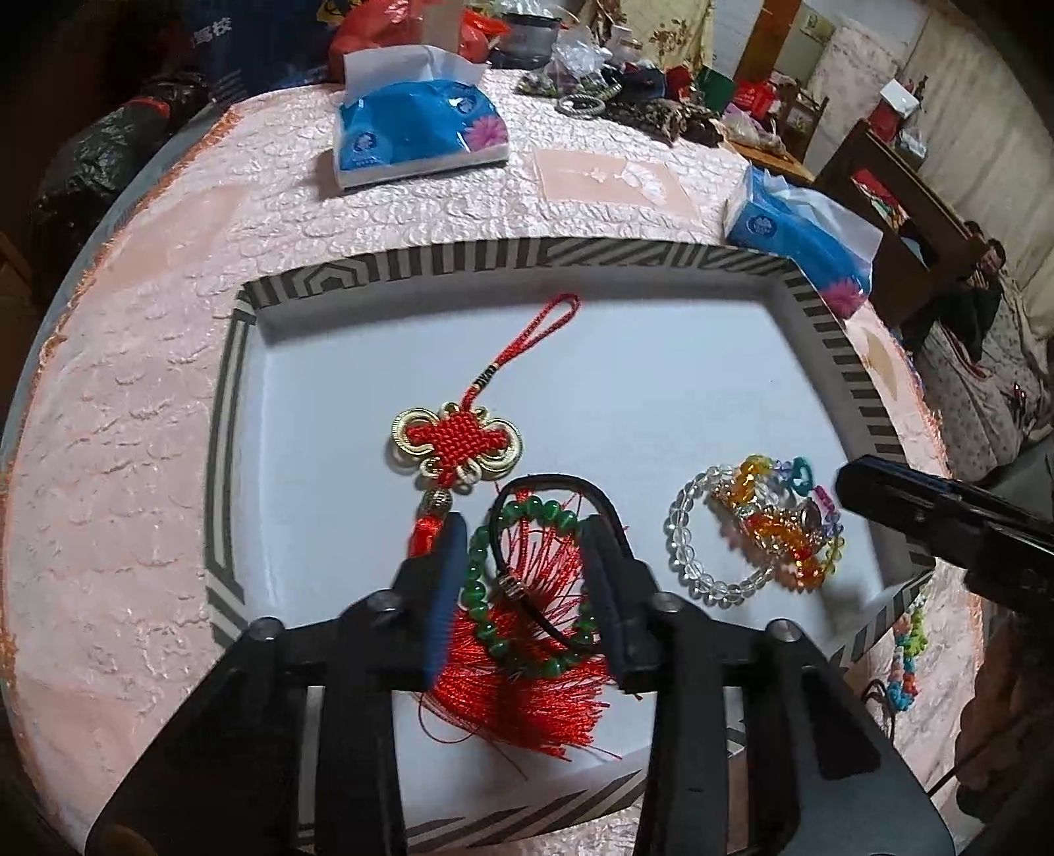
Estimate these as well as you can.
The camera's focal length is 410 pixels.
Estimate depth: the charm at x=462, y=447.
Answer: Around 6.2 inches.
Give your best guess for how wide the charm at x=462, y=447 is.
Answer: I'd put it at 1.8 inches.
